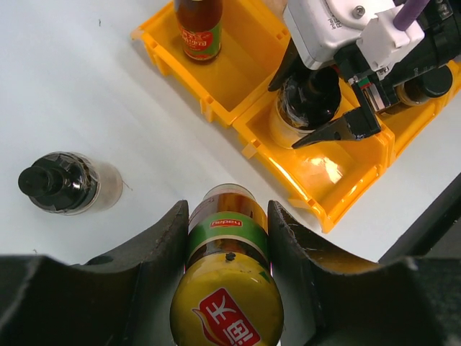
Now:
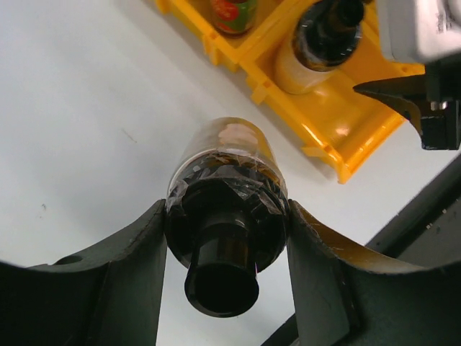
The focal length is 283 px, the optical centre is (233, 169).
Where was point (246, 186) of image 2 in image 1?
moved
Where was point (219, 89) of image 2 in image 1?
[213, 144]
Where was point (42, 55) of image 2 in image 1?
[51, 108]
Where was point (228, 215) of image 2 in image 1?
moved
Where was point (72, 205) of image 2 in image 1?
[66, 250]
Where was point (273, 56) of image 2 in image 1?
[262, 117]
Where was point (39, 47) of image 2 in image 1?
[50, 101]
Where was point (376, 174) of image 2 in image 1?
[357, 224]
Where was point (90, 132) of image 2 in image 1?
hidden
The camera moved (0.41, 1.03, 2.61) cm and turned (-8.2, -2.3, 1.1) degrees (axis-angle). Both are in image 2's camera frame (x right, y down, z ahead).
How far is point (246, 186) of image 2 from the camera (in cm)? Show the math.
Same point in image 1: it moved, so can't triangulate
Estimated depth ≈ 11.4 cm
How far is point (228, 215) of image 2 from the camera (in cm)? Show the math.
Same point in image 1: it moved, so can't triangulate
Estimated depth ≈ 11.3 cm
